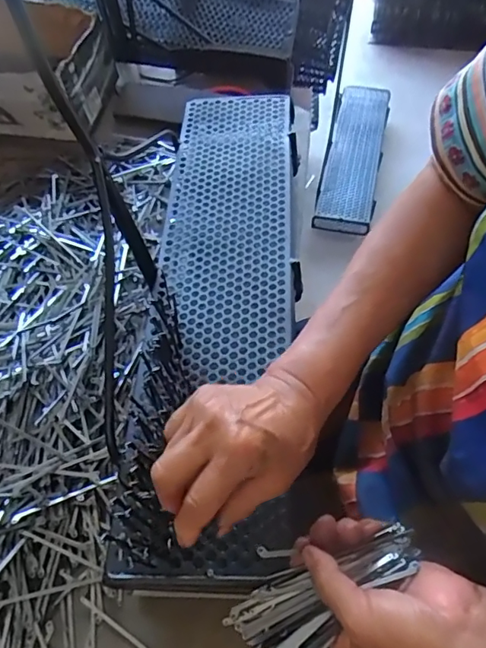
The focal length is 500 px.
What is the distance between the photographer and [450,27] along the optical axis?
166.0cm

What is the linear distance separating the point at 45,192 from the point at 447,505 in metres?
0.625

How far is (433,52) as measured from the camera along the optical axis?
1689 mm

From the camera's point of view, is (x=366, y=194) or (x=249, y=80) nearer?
(x=249, y=80)

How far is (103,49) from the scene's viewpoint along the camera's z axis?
75.4 centimetres

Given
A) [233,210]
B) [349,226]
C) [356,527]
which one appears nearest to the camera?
[356,527]

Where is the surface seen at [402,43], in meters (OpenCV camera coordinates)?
(0.558, -0.977, 1.767)

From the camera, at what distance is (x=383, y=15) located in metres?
1.700

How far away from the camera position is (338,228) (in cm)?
130.3

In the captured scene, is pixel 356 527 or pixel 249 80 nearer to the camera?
pixel 356 527

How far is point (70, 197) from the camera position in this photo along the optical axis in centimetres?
68.8

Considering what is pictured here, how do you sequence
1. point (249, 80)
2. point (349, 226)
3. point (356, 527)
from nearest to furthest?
point (356, 527)
point (249, 80)
point (349, 226)

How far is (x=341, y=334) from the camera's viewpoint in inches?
14.29

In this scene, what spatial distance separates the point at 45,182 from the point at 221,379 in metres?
0.448

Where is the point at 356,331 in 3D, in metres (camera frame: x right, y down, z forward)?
(0.083, 0.006, 0.365)

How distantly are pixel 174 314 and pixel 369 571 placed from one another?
28.6 cm

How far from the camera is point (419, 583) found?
0.312 meters

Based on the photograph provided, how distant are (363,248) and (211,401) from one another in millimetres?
169

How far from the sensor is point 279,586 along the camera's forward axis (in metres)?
0.339

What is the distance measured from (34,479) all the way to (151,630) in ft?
0.540

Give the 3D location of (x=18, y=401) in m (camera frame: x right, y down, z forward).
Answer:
(-0.221, 0.077, 0.496)

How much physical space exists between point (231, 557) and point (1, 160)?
2.262 feet

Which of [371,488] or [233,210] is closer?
[371,488]
